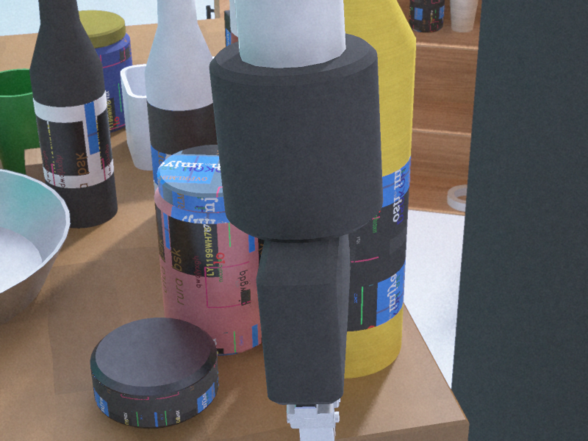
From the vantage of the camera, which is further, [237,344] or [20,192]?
[20,192]

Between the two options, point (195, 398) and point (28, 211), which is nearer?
point (195, 398)

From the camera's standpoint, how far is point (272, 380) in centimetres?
42.4

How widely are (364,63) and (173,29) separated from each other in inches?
17.88

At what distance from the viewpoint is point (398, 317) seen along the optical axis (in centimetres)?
74.0

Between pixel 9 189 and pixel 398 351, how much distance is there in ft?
1.241

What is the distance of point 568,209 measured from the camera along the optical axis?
4.208 ft

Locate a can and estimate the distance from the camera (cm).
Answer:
(154, 373), 68.8 cm

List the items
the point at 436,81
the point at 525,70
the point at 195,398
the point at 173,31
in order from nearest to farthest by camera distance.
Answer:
1. the point at 195,398
2. the point at 173,31
3. the point at 525,70
4. the point at 436,81

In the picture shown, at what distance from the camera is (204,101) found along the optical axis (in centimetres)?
86.1

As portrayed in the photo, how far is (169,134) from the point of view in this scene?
34.21 inches

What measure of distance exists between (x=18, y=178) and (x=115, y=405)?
301mm

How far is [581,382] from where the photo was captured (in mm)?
1302

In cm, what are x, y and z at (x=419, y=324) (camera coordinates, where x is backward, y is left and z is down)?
(-240.9, -28.6, 23.7)

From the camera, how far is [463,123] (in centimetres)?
278.2

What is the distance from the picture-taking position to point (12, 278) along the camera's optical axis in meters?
0.846

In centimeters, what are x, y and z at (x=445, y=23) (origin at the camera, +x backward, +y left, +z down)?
(-276.6, -39.6, -51.5)

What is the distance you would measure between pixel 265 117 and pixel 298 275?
6.2 centimetres
